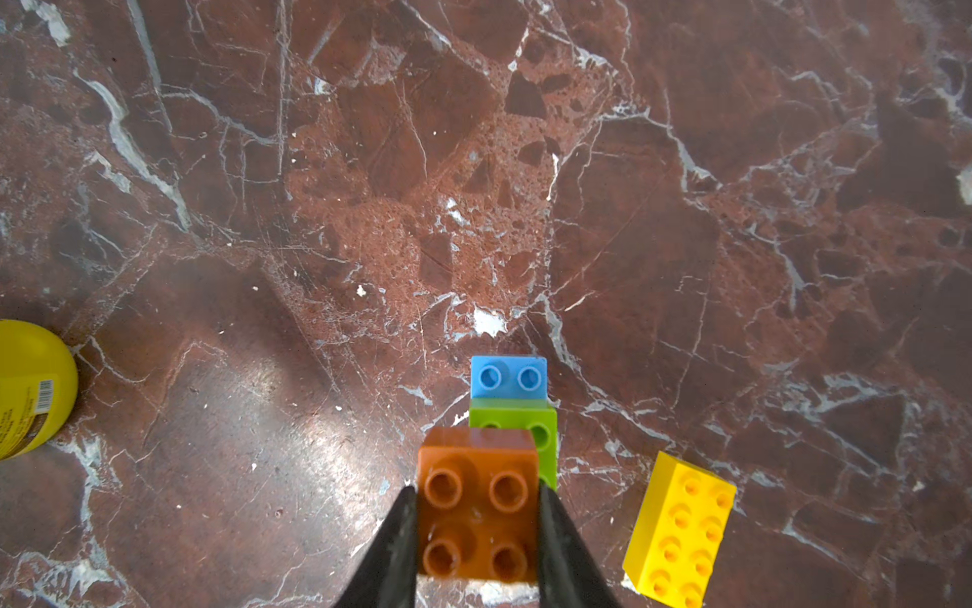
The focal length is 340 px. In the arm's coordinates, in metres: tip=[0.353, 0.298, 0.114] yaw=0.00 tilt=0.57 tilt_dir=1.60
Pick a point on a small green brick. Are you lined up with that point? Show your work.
Small green brick: pixel (534, 419)
Spot straight below the gripper: (477, 501)
Error right in the picture: about 0.020 m
Error up in the picture: about 0.016 m
Picture right, in the arm's axes = (cos(yaw), sin(yaw)) = (cos(0.00), sin(0.00)) = (1.000, 0.000)
Picture up, in the arm's axes = (-sin(yaw), cos(yaw)) = (0.000, 1.000)
Move = error right * picture right + error up * picture up = 0.020 * (1.000, 0.000) + 0.016 * (0.000, 1.000) = (0.020, 0.016) m
Target = tip + move = (0.353, 0.298) + (0.020, 0.016) = (0.373, 0.314) m
Distance to move = sqrt(0.020^2 + 0.016^2) = 0.026 m
Lined up (within 0.02 m)? 0.026 >= 0.02, so no
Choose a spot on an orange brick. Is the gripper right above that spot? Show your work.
Orange brick: pixel (477, 478)
Spot straight below the gripper: (477, 501)
Error right in the picture: about 0.000 m
Error up in the picture: about 0.009 m
Picture right, in the arm's axes = (cos(yaw), sin(yaw)) = (cos(0.00), sin(0.00)) = (1.000, 0.000)
Picture up, in the arm's axes = (-sin(yaw), cos(yaw)) = (0.000, 1.000)
Move = error right * picture right + error up * picture up = 0.000 * (1.000, 0.000) + 0.009 * (0.000, 1.000) = (0.000, 0.009) m
Target = tip + move = (0.353, 0.298) + (0.000, 0.009) = (0.353, 0.307) m
Distance to move = sqrt(0.000^2 + 0.009^2) = 0.009 m
Lined up (within 0.02 m)? 0.009 < 0.02, so yes
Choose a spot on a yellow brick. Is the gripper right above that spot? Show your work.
Yellow brick: pixel (686, 507)
Spot straight below the gripper: (477, 501)
Error right in the picture: about 0.104 m
Error up in the picture: about -0.036 m
Picture right, in the arm's axes = (cos(yaw), sin(yaw)) = (cos(0.00), sin(0.00)) = (1.000, 0.000)
Picture up, in the arm's axes = (-sin(yaw), cos(yaw)) = (0.000, 1.000)
Move = error right * picture right + error up * picture up = 0.104 * (1.000, 0.000) + (-0.036) * (0.000, 1.000) = (0.104, -0.036) m
Target = tip + move = (0.353, 0.298) + (0.104, -0.036) = (0.457, 0.262) m
Distance to move = sqrt(0.104^2 + (-0.036)^2) = 0.110 m
Lined up (within 0.02 m)? 0.110 >= 0.02, so no
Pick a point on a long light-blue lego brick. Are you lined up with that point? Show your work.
Long light-blue lego brick: pixel (504, 376)
Spot straight below the gripper: (477, 501)
Error right in the picture: about 0.010 m
Error up in the picture: about 0.029 m
Picture right, in the arm's axes = (cos(yaw), sin(yaw)) = (cos(0.00), sin(0.00)) = (1.000, 0.000)
Picture up, in the arm's axes = (-sin(yaw), cos(yaw)) = (0.000, 1.000)
Move = error right * picture right + error up * picture up = 0.010 * (1.000, 0.000) + 0.029 * (0.000, 1.000) = (0.010, 0.029) m
Target = tip + move = (0.353, 0.298) + (0.010, 0.029) = (0.363, 0.327) m
Distance to move = sqrt(0.010^2 + 0.029^2) = 0.031 m
Lined up (within 0.02 m)? 0.031 >= 0.02, so no
